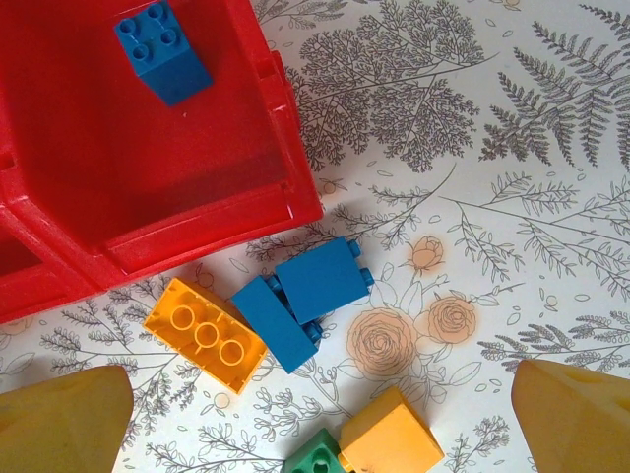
The spot at x=420, y=114 vs the spot at x=362, y=425, which is nearer the lens? the spot at x=362, y=425
Need depth of the spot at x=445, y=47 from the camera. (Unit: cm) around 23.0 centimetres
Estimate depth: the spot at x=197, y=454. (Unit: cm) around 21.7 centimetres
How much distance separates the camera from the spot at x=532, y=79 in cm? around 22.5 centimetres
Using depth, how far is the spot at x=128, y=356 from the spot at x=532, y=79 in cm? around 28.9 centimetres
Need depth of the spot at x=128, y=356 from the camera. (Unit: cm) around 22.5 centimetres
Work out how far the spot at x=469, y=22 is from the camera's viewpoint. (Unit: cm) around 23.0 centimetres
